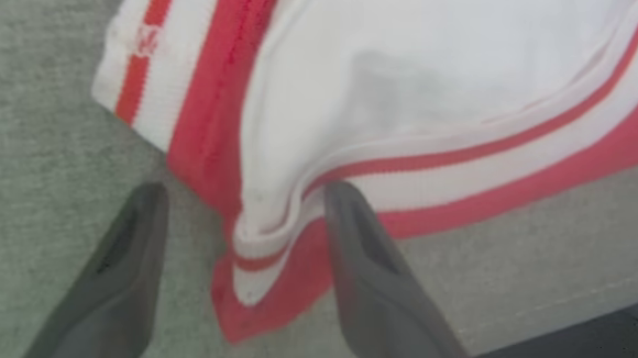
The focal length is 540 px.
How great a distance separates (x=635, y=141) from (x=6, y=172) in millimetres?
151

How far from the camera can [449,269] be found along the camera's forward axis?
0.14m

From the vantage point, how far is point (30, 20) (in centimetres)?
8.8

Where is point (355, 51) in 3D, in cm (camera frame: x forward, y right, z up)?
(10.5, 0.7, 2.5)

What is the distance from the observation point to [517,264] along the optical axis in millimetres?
148

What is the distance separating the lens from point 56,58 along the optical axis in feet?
0.30

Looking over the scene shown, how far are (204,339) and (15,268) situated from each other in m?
0.04

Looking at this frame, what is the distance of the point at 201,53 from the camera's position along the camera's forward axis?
0.326 feet

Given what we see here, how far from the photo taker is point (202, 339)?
0.12 m

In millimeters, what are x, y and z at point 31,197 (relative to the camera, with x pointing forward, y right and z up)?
(94, -52, -3)

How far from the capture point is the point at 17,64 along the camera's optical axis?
89mm

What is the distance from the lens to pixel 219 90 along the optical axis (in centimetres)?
10.1

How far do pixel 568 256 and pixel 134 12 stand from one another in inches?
5.07

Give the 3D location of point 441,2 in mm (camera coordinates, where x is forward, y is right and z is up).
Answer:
(112, 25, 36)

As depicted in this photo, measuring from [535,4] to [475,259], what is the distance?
6.3 cm

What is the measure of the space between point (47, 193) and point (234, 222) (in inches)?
1.40

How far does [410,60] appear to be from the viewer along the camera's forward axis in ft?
0.36
